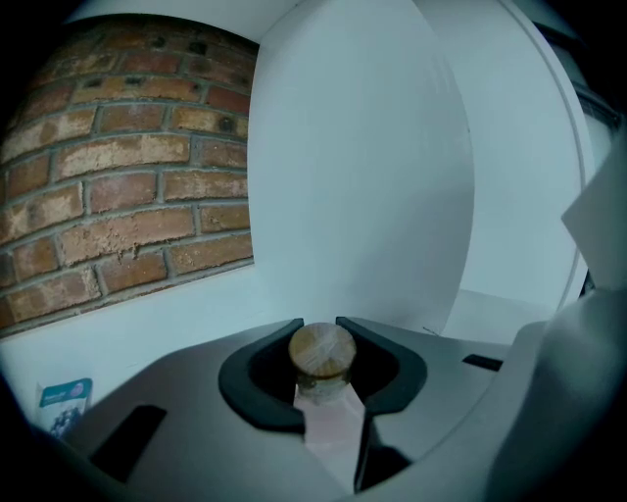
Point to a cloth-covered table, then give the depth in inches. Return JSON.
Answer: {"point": null, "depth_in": null}
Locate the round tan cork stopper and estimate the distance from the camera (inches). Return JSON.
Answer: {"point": [320, 352], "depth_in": 2.7}
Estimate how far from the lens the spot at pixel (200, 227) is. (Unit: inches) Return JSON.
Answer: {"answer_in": 8.1}
